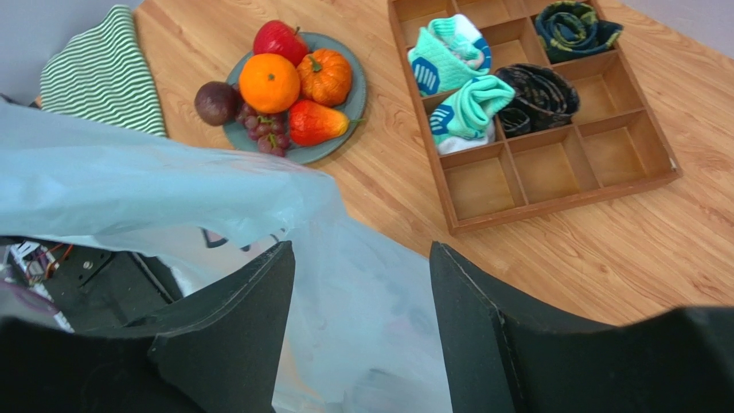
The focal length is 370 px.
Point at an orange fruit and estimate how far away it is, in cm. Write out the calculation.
Pixel: (268, 76)
Edges: (238, 83), (299, 83)
Apparent span = 299 - 238 = 61 px
True span ~ 7.5 cm
Distance from the camera = focal length * true span / apparent span = 370 * 7.5 / 61 = 45.5 cm
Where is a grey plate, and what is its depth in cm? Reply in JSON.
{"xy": [301, 154], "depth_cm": 51.4}
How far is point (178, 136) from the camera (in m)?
0.575
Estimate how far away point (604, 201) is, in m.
0.450
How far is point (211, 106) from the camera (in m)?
0.492
